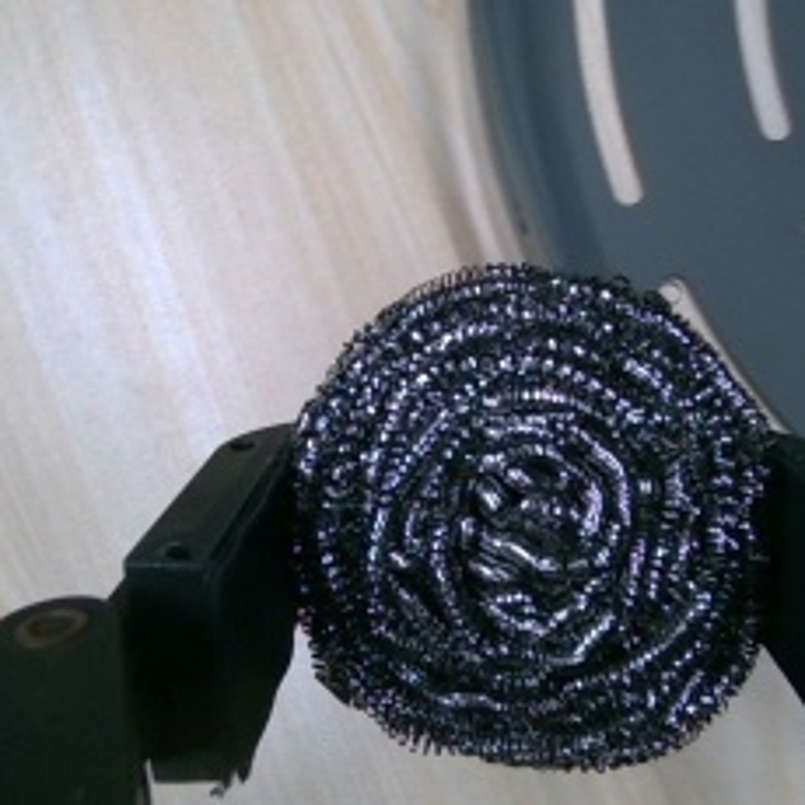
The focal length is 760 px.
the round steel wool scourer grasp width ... 4.5 cm
